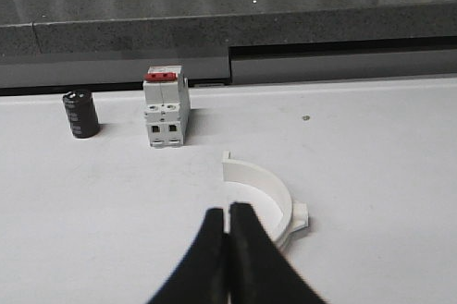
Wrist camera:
1. How far off is the black cylinder at (79, 106) from whoever took this picture, in inches?
18.5in.
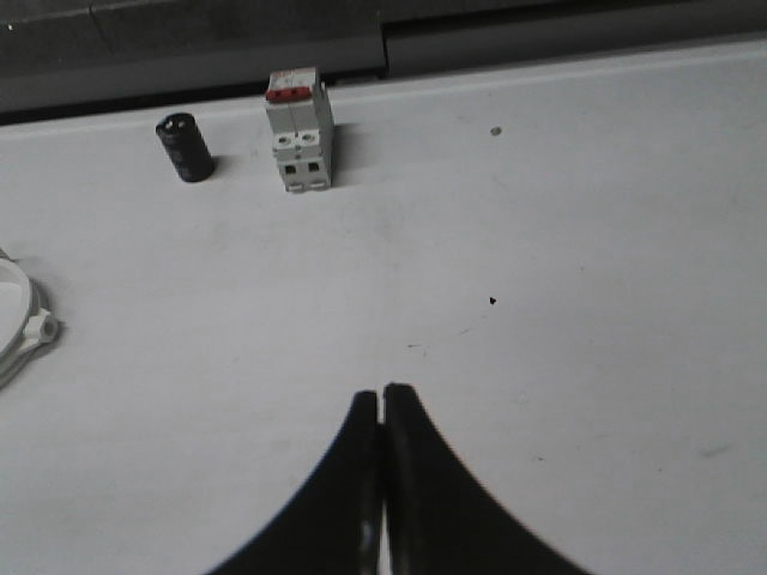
2. How far off is the black cylinder at (180, 134) from whoever took this picture, in inches?
17.3in.
